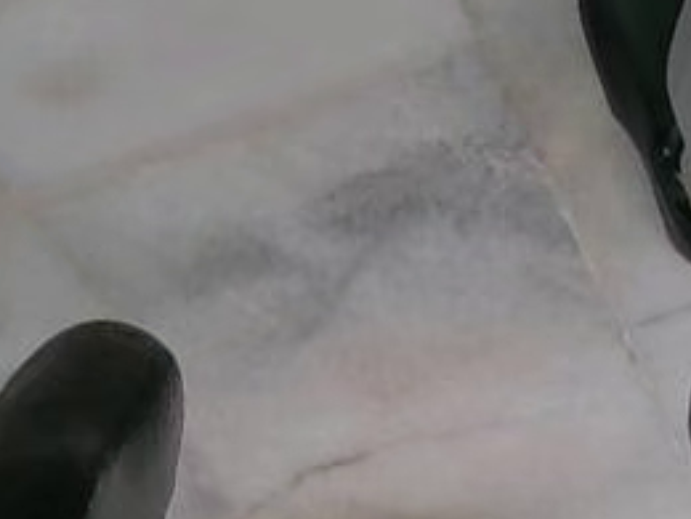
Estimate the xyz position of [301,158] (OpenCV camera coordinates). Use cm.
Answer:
(-2.5, -5.6, 61.3)

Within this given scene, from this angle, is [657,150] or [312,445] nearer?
[657,150]

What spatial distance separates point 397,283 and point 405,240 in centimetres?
2.6

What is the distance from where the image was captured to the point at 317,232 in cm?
62.9

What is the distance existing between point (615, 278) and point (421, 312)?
11.6 cm

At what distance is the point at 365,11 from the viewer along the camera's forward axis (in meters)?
0.582

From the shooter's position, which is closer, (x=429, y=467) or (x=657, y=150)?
(x=657, y=150)

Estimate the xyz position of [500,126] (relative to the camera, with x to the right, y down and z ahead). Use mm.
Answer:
(88, -74, 606)

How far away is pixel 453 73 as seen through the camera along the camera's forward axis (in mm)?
599

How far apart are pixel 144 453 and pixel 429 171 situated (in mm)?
534

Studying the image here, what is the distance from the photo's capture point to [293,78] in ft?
1.965

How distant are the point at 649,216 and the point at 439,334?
0.460 ft

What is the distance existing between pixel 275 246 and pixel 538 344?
0.555 ft

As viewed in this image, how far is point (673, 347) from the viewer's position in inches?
24.79

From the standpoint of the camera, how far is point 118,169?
0.612 m

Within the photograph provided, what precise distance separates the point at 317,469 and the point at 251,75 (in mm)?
248

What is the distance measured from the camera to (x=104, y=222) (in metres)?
0.619

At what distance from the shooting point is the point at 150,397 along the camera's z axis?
8.9cm

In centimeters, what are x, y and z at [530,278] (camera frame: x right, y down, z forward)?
(11.0, 1.2, 62.6)

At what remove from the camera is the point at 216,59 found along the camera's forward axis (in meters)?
0.601
